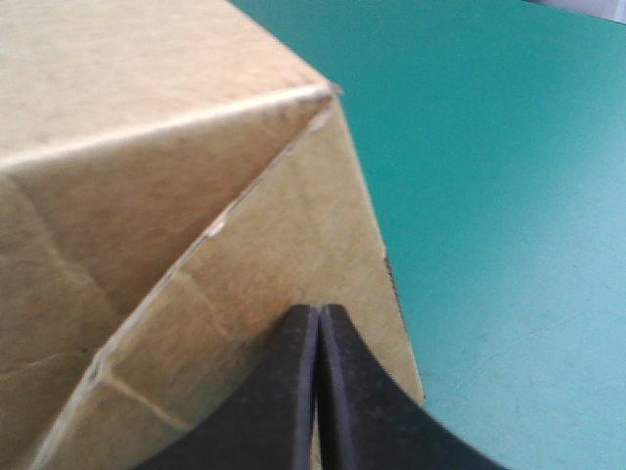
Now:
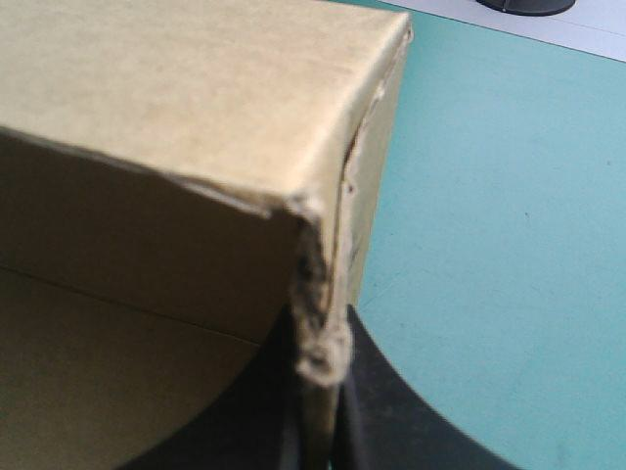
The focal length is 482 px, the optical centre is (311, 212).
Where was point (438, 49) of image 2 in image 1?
out of view
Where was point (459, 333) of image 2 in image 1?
out of view
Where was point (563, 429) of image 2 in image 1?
out of view
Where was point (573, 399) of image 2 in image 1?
out of view
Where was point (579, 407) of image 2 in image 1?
out of view
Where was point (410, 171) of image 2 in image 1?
[619, 201]
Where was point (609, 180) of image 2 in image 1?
out of view
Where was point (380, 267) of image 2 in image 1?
[560, 296]
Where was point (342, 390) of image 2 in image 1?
on the gripper
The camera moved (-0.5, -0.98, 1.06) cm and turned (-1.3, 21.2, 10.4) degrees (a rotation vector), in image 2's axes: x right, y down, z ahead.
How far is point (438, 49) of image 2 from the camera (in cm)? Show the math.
Same point in image 1: out of view, so can't triangulate
Estimated depth ≈ 44.4 cm
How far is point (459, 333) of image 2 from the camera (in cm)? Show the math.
Same point in image 1: out of view, so can't triangulate
Estimated depth ≈ 27.0 cm
